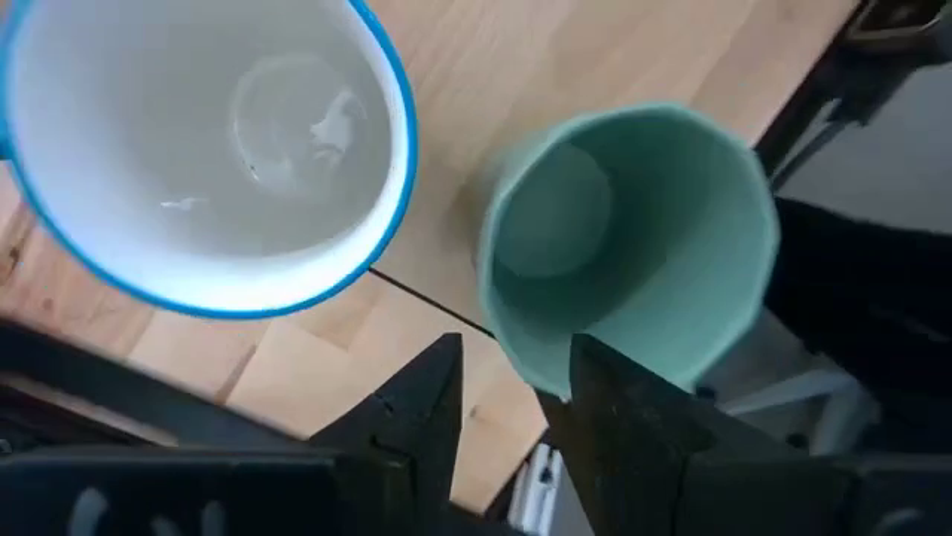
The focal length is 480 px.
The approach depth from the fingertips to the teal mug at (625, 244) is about 4.3 inches.
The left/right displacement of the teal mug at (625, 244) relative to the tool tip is 2.1 inches to the right.
